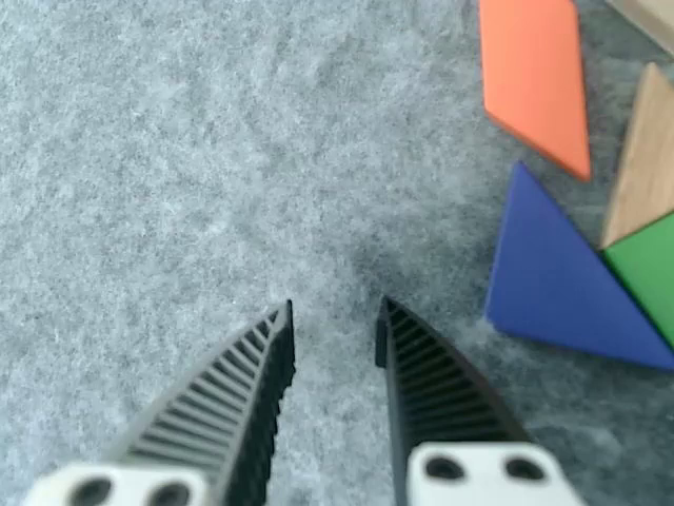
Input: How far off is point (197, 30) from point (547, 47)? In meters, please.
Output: Best guess: 0.126m.
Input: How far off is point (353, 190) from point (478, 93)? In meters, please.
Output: Best guess: 0.047m.
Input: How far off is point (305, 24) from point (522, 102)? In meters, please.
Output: Best guess: 0.080m.
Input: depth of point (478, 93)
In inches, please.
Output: Point (478, 93) sits about 5.6in away.
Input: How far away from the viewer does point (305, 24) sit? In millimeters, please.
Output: Roughly 166mm.
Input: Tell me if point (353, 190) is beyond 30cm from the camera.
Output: no
